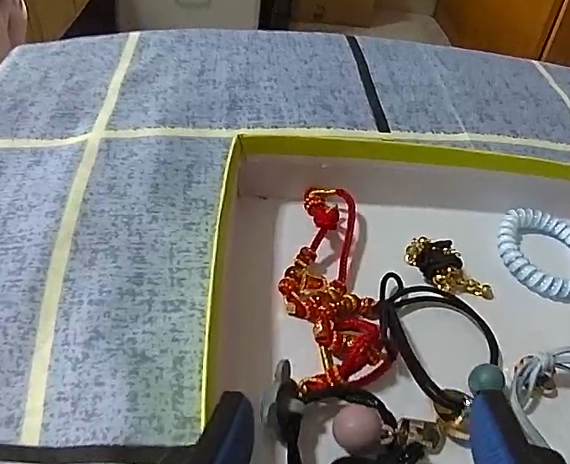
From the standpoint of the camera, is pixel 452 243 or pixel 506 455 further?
pixel 452 243

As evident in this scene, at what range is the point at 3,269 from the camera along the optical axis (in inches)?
7.66

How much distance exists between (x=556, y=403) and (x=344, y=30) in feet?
5.080

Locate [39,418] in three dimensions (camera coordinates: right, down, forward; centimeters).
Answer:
(-8.5, 6.0, 15.4)

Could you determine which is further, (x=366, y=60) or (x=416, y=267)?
(x=366, y=60)

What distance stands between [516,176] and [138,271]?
0.176 m

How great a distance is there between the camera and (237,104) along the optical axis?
0.289 metres

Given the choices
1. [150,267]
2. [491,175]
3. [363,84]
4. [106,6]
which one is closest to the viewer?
[150,267]

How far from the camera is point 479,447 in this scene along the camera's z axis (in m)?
0.099

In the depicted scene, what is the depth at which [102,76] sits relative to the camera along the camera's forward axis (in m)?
0.302

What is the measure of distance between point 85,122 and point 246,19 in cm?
115.0

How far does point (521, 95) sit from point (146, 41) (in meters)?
0.264

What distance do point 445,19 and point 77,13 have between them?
3.845 ft

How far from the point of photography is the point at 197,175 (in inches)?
9.54

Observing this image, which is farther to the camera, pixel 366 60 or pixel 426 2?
pixel 426 2

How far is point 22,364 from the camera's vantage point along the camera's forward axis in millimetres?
167

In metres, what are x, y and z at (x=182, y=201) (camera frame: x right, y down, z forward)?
(-0.046, -0.014, 0.230)

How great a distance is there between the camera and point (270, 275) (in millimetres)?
203

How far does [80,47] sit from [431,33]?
1533 mm

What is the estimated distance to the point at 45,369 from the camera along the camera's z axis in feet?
0.547

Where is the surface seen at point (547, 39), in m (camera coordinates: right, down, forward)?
(0.560, -0.438, 0.975)

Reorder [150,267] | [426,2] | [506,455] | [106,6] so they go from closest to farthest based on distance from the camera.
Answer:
1. [506,455]
2. [150,267]
3. [106,6]
4. [426,2]

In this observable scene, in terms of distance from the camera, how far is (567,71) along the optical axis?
37.6 centimetres
